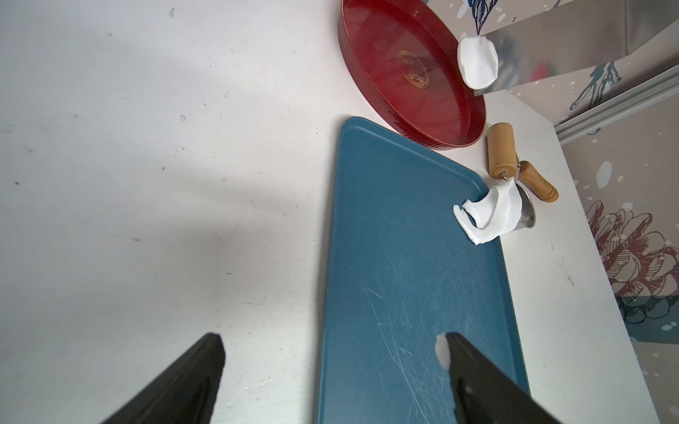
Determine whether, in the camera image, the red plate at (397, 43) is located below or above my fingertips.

above

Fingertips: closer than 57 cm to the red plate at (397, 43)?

yep

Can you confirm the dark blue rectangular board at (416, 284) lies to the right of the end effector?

yep

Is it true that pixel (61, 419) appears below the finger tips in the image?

yep

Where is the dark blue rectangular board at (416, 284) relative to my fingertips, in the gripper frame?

right by 8.6 cm, down by 9.5 cm, forward by 12.8 cm

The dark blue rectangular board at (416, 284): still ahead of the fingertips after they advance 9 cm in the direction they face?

yep

